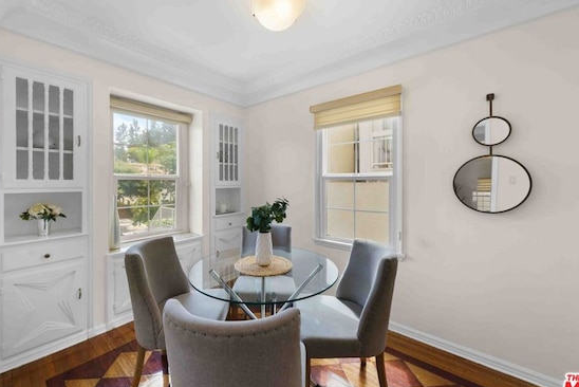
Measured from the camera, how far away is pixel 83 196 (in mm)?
2304

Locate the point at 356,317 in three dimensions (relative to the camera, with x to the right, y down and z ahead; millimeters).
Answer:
(414, 775, 1837)

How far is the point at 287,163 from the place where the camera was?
3.33m

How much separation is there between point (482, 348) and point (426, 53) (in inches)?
91.1

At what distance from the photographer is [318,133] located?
306 cm

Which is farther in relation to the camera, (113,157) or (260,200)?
(260,200)

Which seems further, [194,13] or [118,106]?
[118,106]

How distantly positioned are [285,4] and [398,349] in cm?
259

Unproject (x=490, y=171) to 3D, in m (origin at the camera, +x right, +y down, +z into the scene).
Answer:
(1.42, -0.16, 2.09)

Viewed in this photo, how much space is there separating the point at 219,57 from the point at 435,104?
6.69 ft

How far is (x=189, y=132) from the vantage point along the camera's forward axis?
3.37 m

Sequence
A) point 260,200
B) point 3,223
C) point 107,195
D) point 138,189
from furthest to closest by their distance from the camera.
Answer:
point 260,200, point 138,189, point 107,195, point 3,223

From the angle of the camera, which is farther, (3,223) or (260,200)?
(260,200)

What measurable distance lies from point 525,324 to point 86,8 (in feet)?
12.5

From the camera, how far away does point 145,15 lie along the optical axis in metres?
2.04

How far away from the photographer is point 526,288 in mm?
2037

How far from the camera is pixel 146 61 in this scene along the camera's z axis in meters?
2.61

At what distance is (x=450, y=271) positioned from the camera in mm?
2324

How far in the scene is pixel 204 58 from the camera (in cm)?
278

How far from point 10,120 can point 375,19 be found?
2.80 meters

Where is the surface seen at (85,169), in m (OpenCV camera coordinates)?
(-1.73, -0.20, 2.29)

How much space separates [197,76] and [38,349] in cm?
280

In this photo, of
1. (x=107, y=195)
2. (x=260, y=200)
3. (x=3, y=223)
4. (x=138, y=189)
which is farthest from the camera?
(x=260, y=200)
